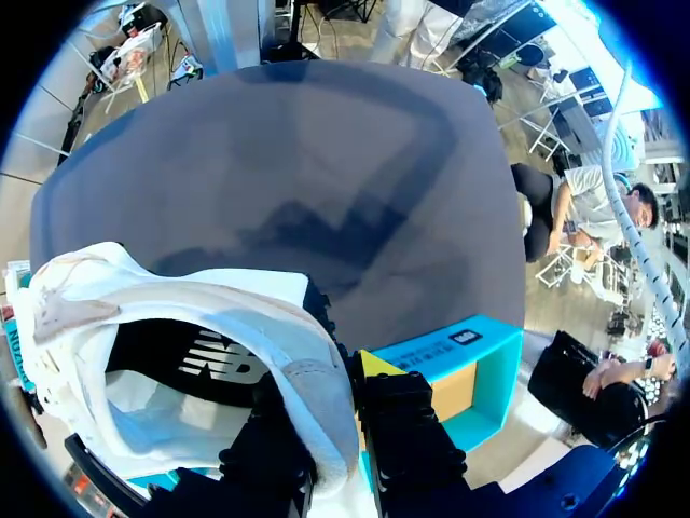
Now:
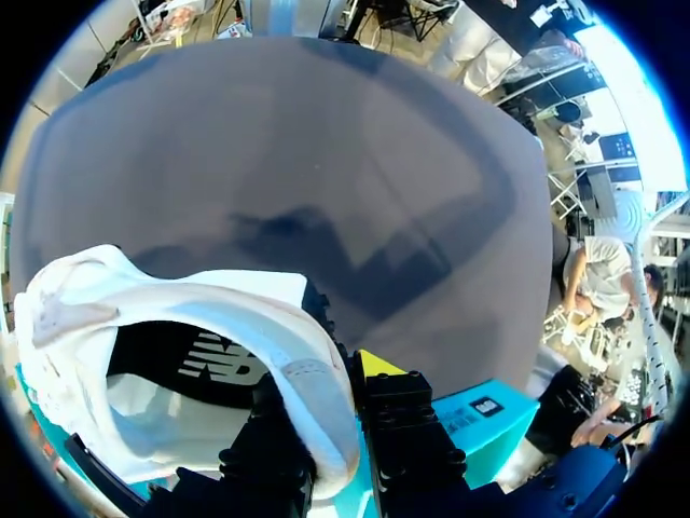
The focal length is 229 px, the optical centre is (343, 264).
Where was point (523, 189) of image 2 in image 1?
[464, 137]
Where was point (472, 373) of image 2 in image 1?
[449, 310]
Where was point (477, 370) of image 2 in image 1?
[453, 307]
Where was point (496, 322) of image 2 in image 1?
[460, 259]
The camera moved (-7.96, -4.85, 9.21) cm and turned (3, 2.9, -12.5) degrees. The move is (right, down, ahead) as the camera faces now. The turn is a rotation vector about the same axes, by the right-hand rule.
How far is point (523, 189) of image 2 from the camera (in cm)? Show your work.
Match in image 1: (464, 137)
Lens distortion: too large to triangulate
Depth by eye ~ 38.4 cm
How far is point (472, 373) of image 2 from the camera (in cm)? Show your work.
Match in image 1: (449, 310)
Lens distortion: too large to triangulate
Depth by eye ~ 36.3 cm
